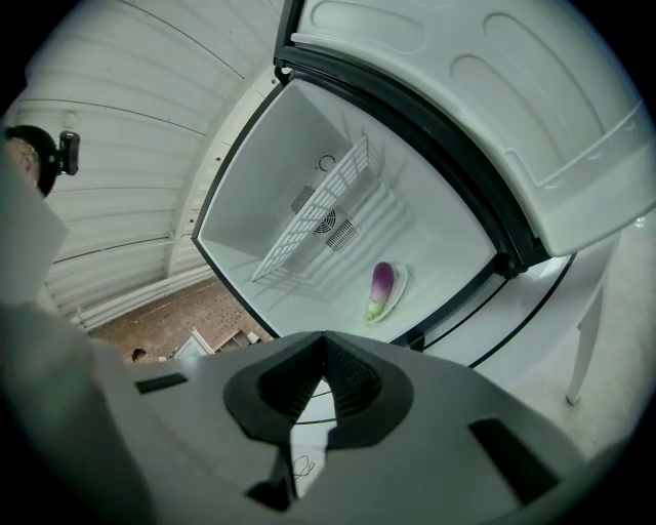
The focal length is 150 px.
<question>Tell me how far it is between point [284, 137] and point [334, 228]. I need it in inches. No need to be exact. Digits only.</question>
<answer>10</answer>
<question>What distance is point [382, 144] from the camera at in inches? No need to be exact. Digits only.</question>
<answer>8</answer>
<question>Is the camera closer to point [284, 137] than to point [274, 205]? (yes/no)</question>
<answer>yes</answer>
